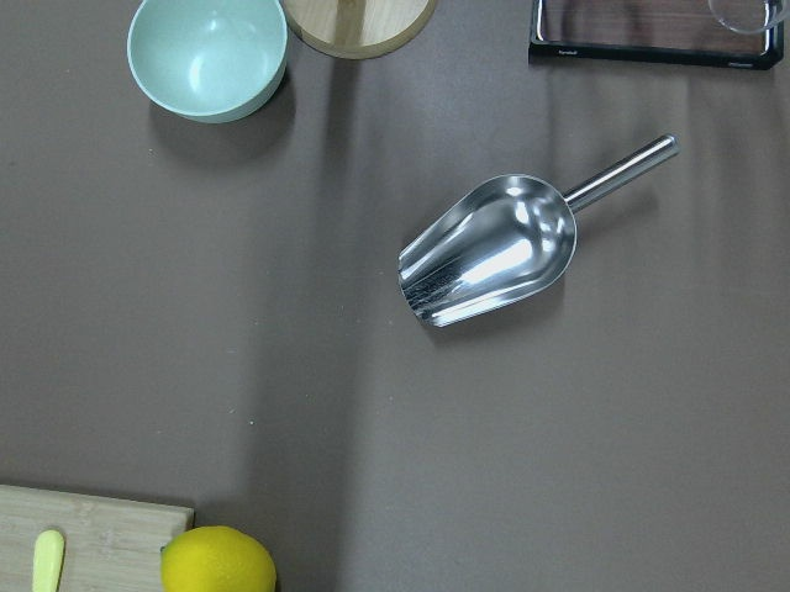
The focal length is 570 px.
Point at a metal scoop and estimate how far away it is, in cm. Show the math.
Position in the image: (503, 243)
Edge pixels: (522, 175), (561, 273)
Size in the image = sqrt((561 - 522)**2 + (273 - 175)**2) = 105 px
Physical size ~ 8.2 cm
Depth = focal length * physical size / size in the image = 570 * 8.2 / 105 = 44.5 cm
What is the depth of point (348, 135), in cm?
50.9
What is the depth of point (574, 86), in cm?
50.3
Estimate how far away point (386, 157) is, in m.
0.504
